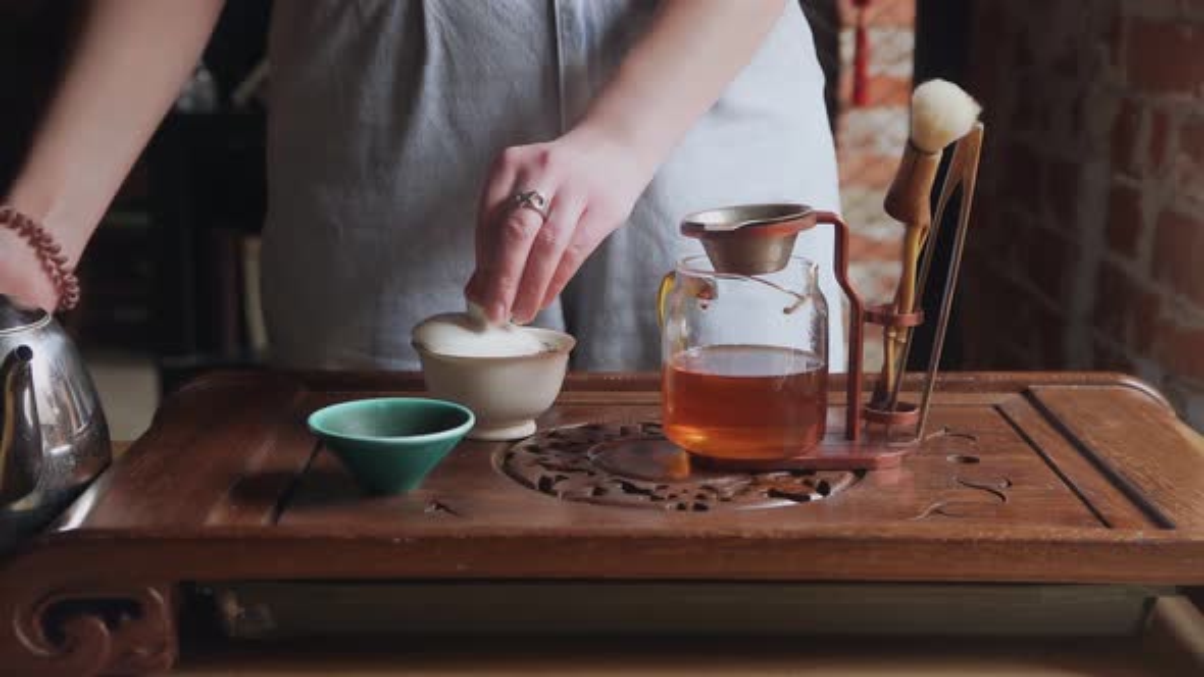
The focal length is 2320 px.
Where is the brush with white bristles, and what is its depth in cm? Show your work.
Location: (915, 198)
Edge pixels: (878, 402), (943, 80)
Span in the image = √((943 − 878)² + (402 − 80)²) = 328 px
Real span ≈ 18.9 cm
Distance from the camera = focal length × real span / span in the image = 2320 × 18.9 / 328 = 133.7 cm
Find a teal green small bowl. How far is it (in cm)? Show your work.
Location: (390, 439)
Edge pixels: (323, 441), (470, 429)
Span in the image = √((470 − 323)² + (441 − 429)²) = 147 px
Real span ≈ 8.3 cm
Distance from the camera = focal length × real span / span in the image = 2320 × 8.3 / 147 = 131.0 cm
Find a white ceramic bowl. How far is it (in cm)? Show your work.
Location: (500, 384)
Edge pixels: (431, 392), (564, 378)
Span in the image = √((564 − 431)² + (392 − 378)²) = 134 px
Real span ≈ 8.1 cm
Distance from the camera = focal length × real span / span in the image = 2320 × 8.1 / 134 = 140.2 cm
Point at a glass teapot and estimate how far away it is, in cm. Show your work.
Location: (751, 337)
Edge pixels: (745, 459), (760, 204)
Span in the image = √((760 − 745)² + (459 − 204)²) = 255 px
Real span ≈ 15.1 cm
Distance from the camera = focal length × real span / span in the image = 2320 × 15.1 / 255 = 137.4 cm
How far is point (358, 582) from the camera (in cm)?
125.1
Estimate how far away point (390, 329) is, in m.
1.639
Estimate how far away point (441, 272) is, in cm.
162.5
